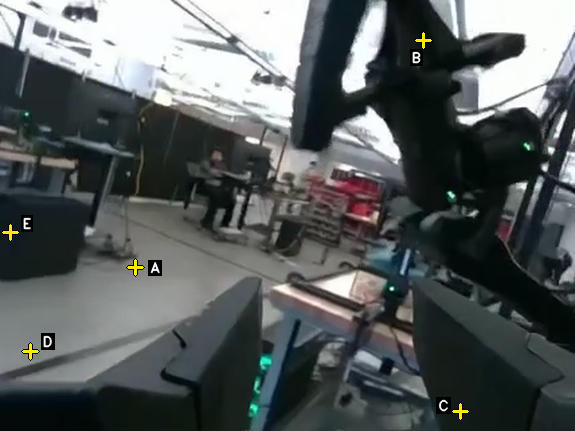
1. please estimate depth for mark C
Approximately 0.08 metres
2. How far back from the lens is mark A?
Approximately 4.10 metres
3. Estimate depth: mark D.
Approximately 2.36 metres
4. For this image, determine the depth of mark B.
Approximately 0.34 metres
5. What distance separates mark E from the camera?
Approximately 3.06 metres
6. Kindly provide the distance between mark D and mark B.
Approximately 2.66 metres
